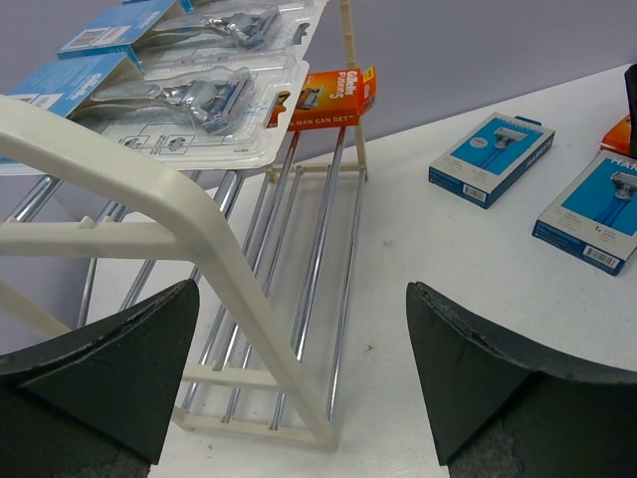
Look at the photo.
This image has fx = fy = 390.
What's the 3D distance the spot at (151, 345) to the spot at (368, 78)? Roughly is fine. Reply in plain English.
It comes to 470 millimeters.

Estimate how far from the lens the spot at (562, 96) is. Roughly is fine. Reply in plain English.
Around 748 millimeters.

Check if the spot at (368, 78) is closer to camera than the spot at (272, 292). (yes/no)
yes

